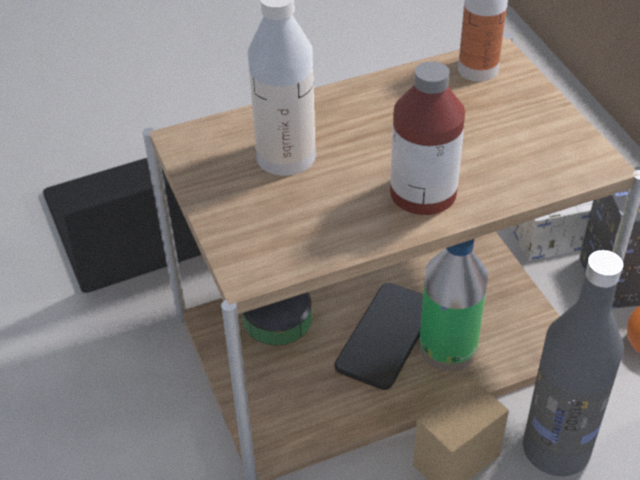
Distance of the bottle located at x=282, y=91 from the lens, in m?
about 0.933 m
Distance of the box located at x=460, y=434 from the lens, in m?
about 1.042 m
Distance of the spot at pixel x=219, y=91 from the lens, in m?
about 1.605 m
